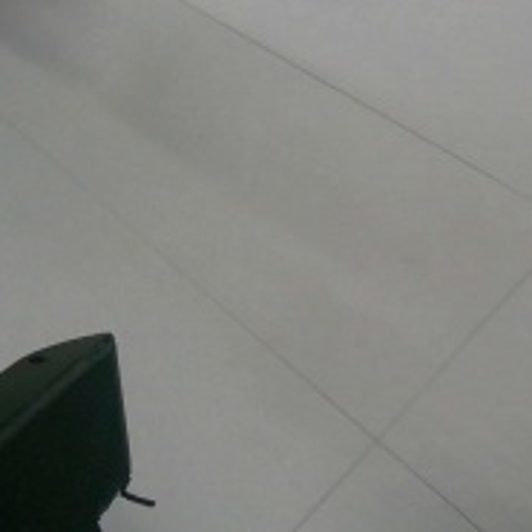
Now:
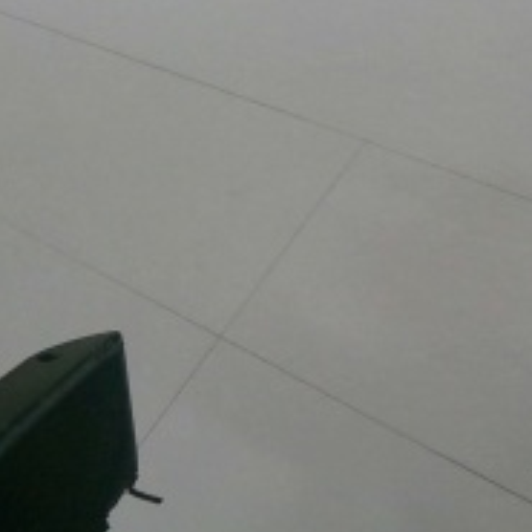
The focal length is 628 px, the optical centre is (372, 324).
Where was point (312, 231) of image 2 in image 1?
[495, 326]
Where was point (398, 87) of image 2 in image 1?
out of view
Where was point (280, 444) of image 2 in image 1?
out of view
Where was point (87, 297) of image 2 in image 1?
[230, 355]
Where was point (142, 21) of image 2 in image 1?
[322, 29]
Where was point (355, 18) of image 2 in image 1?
out of view
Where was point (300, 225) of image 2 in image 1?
[482, 316]
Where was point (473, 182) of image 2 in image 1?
out of view
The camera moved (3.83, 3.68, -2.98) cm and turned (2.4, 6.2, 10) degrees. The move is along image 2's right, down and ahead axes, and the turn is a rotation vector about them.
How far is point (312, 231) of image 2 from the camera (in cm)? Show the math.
Match in image 1: (495, 326)
Lens distortion: small
Without the rotation = (495, 326) rotated by (-2.4, -6.2, -10) degrees = (427, 337)
Parallax in x = 427 - 312 = 115 px
Pixels from centre = 427 - 372 = 55 px
Depth = (focal length * move right - pixels from centre * move ahead) / parallax = (628 * 3.83 - 55 * (-2.98)) / 115 = (2405.24 - (-163.9)) / 115 = 2569.14 / 115 = 22.3 cm
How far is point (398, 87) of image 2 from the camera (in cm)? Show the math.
Match in image 1: out of view, so can't triangulate
Depth by eye: about 24.8 cm
